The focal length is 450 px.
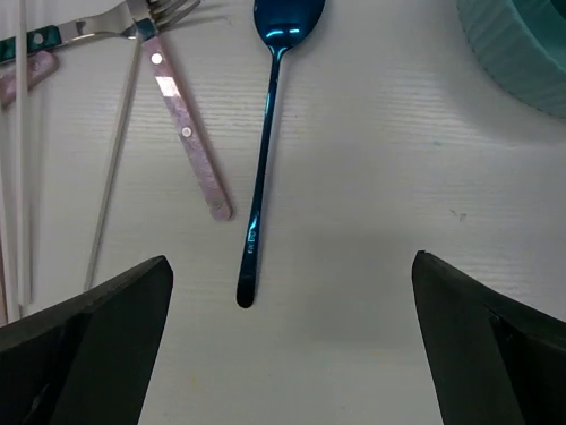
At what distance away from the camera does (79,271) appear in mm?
305

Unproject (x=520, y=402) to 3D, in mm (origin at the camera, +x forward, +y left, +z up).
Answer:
(75, -41, -33)

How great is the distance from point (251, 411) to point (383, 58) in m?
0.236

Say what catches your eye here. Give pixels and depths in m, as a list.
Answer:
- blue spoon (271, 113): 0.259 m

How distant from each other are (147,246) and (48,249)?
0.072 m

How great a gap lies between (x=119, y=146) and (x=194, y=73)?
67 millimetres

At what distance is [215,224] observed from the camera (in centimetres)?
28.2

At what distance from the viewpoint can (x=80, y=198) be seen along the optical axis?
297 mm

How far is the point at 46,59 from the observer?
0.927 feet

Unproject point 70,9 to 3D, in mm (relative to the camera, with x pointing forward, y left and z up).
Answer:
(279, 131, 125)

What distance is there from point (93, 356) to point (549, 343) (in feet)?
0.297

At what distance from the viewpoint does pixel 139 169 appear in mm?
286

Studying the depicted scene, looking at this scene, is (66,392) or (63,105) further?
(63,105)

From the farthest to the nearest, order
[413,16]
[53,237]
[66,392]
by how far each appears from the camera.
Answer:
[53,237] → [413,16] → [66,392]

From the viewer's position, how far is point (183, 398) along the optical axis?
30.4 cm

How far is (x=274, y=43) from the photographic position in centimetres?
24.6

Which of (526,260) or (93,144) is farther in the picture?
(93,144)

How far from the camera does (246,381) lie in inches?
11.58
